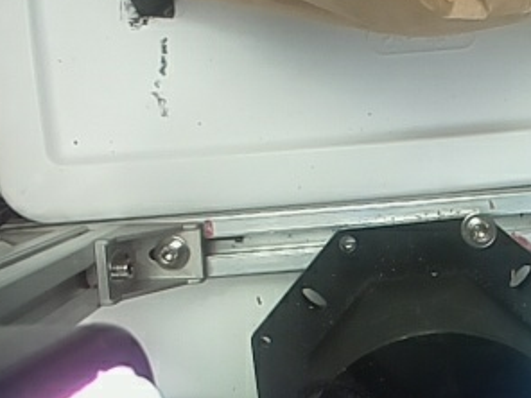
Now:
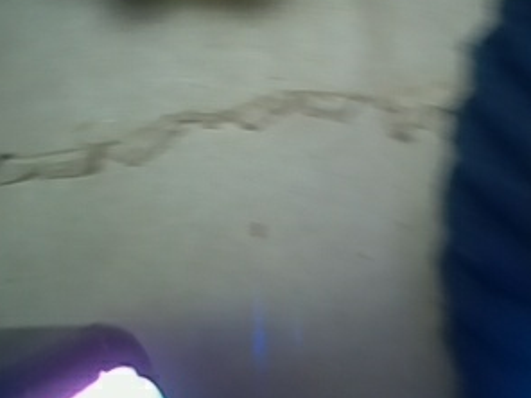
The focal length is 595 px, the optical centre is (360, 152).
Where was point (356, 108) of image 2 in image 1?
out of view
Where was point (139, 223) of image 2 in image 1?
out of view
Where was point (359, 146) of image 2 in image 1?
out of view
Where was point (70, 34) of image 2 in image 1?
out of view
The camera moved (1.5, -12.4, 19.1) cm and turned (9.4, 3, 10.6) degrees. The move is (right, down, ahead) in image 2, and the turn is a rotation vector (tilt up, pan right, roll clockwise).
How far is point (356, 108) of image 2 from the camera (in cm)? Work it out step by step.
Match in image 1: out of view, so can't triangulate
Depth by eye ≈ 10.5 cm
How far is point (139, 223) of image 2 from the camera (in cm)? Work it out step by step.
Match in image 1: out of view, so can't triangulate
Depth by eye ≈ 9.9 cm
